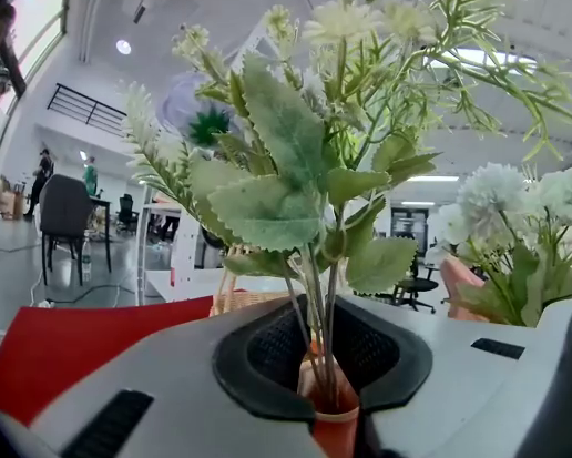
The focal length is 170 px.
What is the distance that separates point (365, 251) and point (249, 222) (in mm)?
75

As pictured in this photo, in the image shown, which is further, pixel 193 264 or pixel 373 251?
pixel 193 264

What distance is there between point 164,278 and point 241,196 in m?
0.953

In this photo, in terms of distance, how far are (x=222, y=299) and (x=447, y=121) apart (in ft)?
10.737

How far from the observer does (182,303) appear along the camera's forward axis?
1.301 ft

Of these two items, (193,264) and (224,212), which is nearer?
(224,212)

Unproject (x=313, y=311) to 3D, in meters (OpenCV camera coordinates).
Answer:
(0.017, 0.054, 0.104)

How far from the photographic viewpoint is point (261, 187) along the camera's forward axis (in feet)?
0.282

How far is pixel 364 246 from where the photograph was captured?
0.336 feet

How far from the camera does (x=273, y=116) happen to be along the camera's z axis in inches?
3.07

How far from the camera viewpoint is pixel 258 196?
3.42 inches

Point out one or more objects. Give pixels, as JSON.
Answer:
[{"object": "terracotta vase", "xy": [333, 424]}]

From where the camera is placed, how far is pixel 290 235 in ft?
0.308

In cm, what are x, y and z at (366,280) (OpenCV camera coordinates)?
(5.3, 3.5, 10.3)

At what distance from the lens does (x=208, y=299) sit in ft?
1.475

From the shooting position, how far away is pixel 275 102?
0.075 meters

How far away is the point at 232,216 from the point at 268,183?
0.026 m
